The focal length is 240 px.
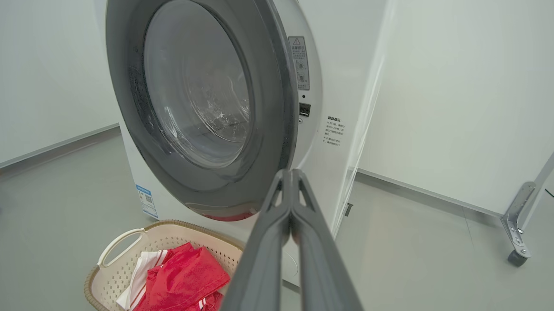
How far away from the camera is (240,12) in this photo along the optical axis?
0.303m

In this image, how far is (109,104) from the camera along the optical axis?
3.743 ft

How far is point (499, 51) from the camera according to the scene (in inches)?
25.52

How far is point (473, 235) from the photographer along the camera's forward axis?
2.652ft

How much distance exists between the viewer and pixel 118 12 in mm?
436

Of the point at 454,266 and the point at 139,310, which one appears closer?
the point at 139,310

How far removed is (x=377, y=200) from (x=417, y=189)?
162mm

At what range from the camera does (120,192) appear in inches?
34.04

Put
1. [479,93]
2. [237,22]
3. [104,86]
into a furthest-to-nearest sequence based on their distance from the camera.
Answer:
1. [104,86]
2. [479,93]
3. [237,22]

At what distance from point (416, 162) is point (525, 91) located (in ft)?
1.198

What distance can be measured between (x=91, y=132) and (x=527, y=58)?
1.632 metres

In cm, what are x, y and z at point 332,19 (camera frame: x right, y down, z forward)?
(7.3, -17.8, 31.6)

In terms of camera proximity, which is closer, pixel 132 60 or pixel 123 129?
pixel 132 60

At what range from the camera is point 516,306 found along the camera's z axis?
0.564 metres

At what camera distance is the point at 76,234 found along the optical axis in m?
0.674

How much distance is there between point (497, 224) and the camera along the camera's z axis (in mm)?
873

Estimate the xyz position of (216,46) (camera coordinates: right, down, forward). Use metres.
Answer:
(-0.110, -0.198, 0.440)

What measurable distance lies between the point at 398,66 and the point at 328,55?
58.5 centimetres

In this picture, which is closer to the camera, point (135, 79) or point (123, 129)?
point (135, 79)

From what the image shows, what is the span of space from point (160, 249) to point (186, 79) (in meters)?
0.406

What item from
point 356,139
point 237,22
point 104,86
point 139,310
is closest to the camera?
point 237,22

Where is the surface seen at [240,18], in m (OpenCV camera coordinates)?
(-0.046, -0.173, 0.307)

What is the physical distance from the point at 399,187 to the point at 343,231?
1.490ft
